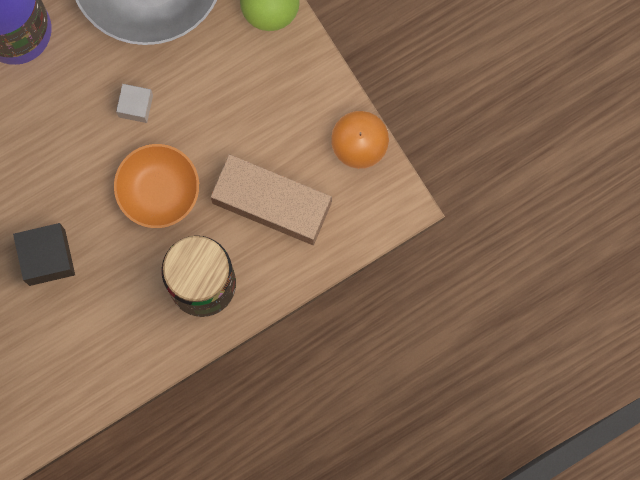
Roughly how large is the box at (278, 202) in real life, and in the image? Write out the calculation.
Actual span: about 13.2 cm
Edge pixels: (219, 178), (323, 221)
Span in the image = sqrt((323 - 219)^2 + (221 - 178)^2) = 113 px
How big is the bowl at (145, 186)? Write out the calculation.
Actual span: about 9.9 cm
Edge pixels: (114, 186), (198, 186)
Span in the image = 198 - 114 = 84 px
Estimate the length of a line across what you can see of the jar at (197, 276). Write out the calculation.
Actual span: about 7.9 cm
Edge pixels: (168, 291), (230, 260)
Span in the image = sqrt((230 - 168)^2 + (291 - 260)^2) = 69 px
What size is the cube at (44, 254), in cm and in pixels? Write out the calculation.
Actual span: about 6.3 cm
Edge pixels: (38, 228), (50, 280)
Span in the image = sqrt((50 - 38)^2 + (280 - 228)^2) = 53 px
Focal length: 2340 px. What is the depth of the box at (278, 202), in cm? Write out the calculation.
Depth = focal length * actual span / span in the image = 2340 * 13.2 / 113 = 273.3 cm
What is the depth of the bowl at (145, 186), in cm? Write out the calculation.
Depth = focal length * actual span / span in the image = 2340 * 9.9 / 84 = 275.8 cm
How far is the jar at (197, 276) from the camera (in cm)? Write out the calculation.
Depth = focal length * actual span / span in the image = 2340 * 7.9 / 69 = 267.9 cm
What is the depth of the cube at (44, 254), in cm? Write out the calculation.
Depth = focal length * actual span / span in the image = 2340 * 6.3 / 53 = 278.2 cm
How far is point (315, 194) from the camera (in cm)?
272.8
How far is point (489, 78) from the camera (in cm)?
342.6
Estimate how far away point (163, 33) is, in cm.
278.7
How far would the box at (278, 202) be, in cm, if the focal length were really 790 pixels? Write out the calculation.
Depth = focal length * actual span / span in the image = 790 * 13.2 / 113 = 92.3 cm
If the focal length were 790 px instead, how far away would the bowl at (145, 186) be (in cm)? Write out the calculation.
Depth = focal length * actual span / span in the image = 790 * 9.9 / 84 = 93.1 cm
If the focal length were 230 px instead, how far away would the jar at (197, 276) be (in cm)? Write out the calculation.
Depth = focal length * actual span / span in the image = 230 * 7.9 / 69 = 26.3 cm
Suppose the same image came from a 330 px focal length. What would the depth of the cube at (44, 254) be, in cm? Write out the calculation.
Depth = focal length * actual span / span in the image = 330 * 6.3 / 53 = 39.2 cm
